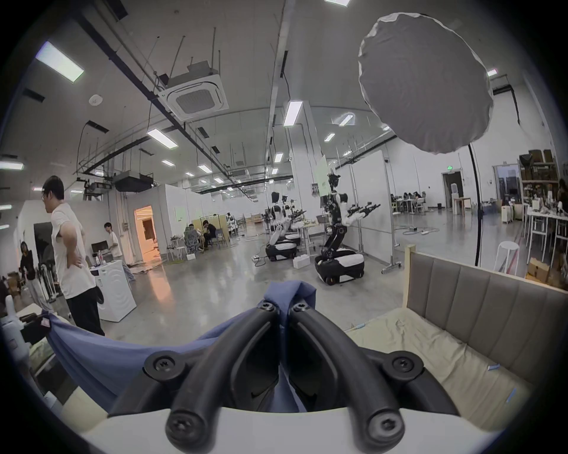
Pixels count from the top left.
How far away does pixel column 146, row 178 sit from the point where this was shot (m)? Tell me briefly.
About 5.10 m.
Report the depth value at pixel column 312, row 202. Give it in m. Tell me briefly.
Estimated at 5.76 m.
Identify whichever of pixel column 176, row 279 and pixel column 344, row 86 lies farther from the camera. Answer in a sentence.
Pixel column 344, row 86 is further.
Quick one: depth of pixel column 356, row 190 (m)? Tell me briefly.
Close to 2.93 m.
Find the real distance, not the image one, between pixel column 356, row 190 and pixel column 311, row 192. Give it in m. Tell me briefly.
Around 2.91 m.
